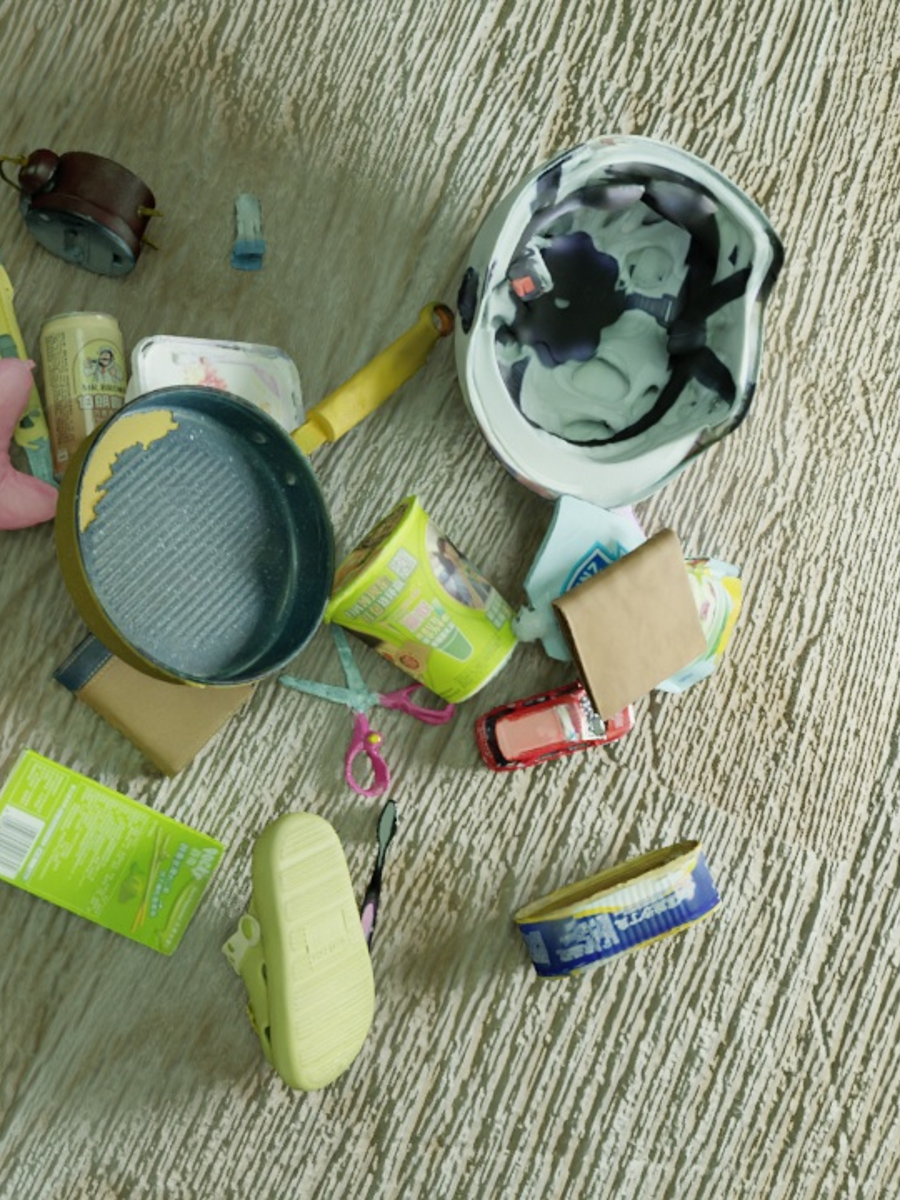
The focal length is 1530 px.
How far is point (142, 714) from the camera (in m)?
1.06
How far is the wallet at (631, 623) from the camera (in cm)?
107.4
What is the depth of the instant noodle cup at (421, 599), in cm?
108.7
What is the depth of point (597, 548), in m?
1.08
